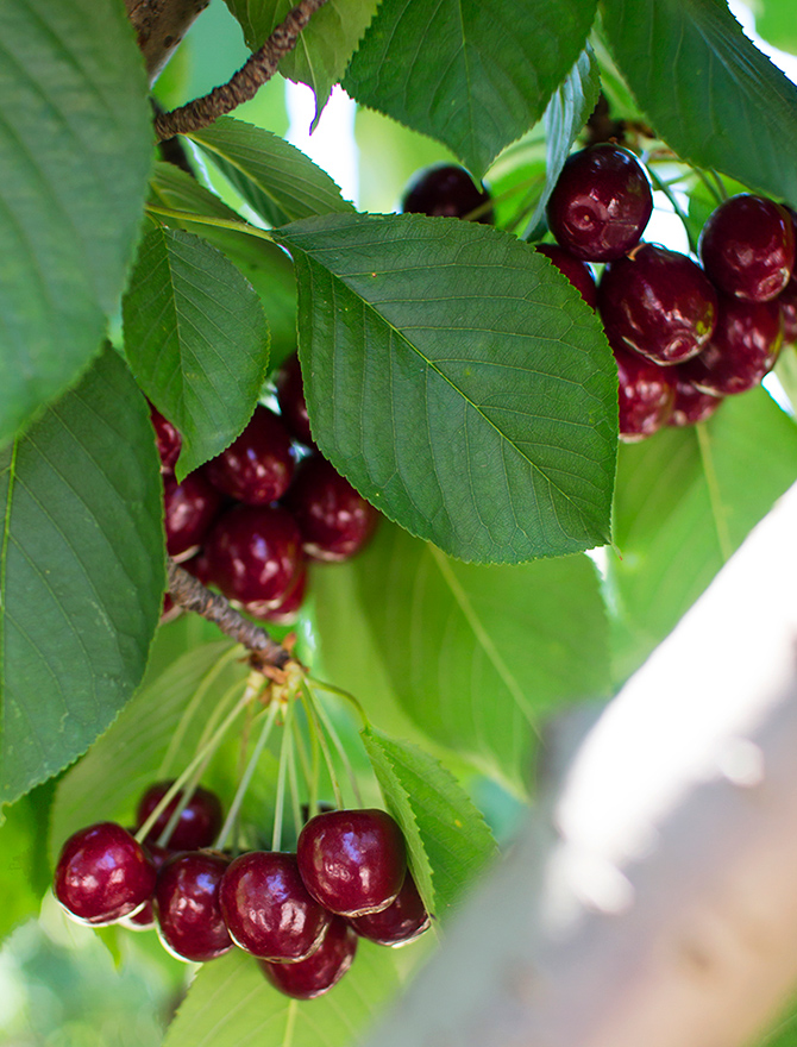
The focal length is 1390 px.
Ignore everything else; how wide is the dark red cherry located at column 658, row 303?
About 2.5 cm
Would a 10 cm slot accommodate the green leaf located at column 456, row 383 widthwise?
Yep
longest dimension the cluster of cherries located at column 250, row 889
About 8.2 cm
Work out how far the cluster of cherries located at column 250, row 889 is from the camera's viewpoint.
About 29.6 cm
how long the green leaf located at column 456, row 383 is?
About 8.8 cm
